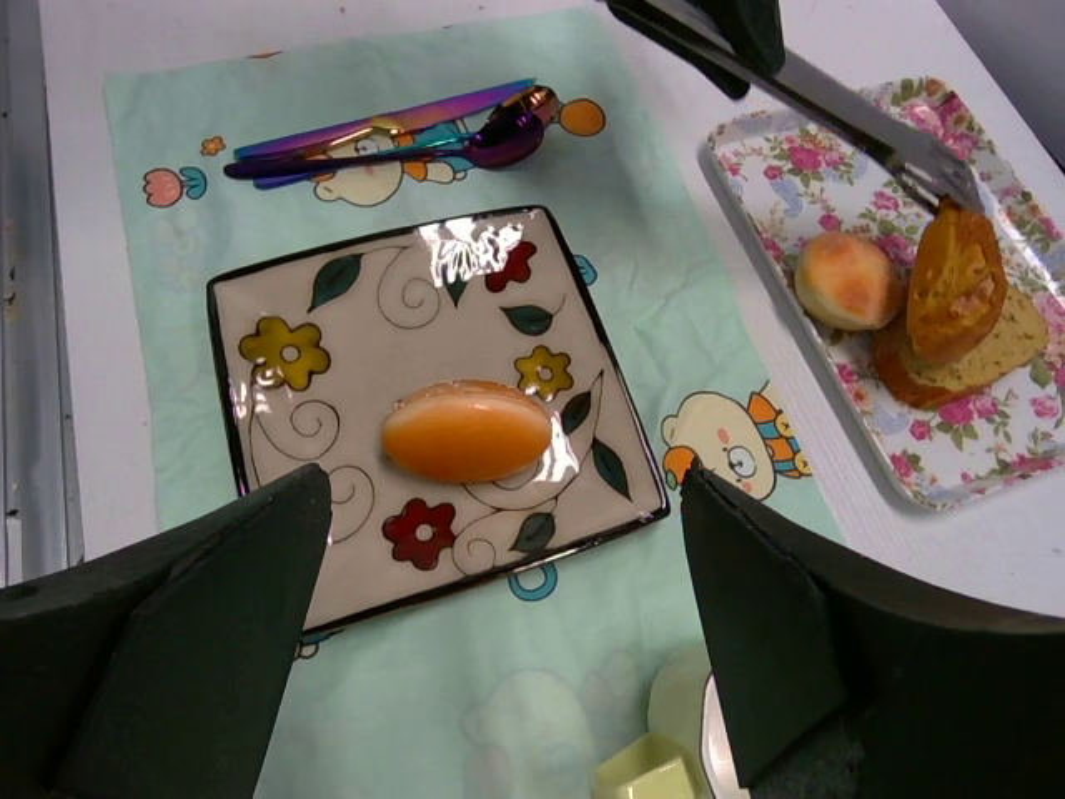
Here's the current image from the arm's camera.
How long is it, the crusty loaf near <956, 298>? Maybe 8.3 cm.
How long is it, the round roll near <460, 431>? Maybe 8.4 cm.
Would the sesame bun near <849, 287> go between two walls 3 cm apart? Nope.
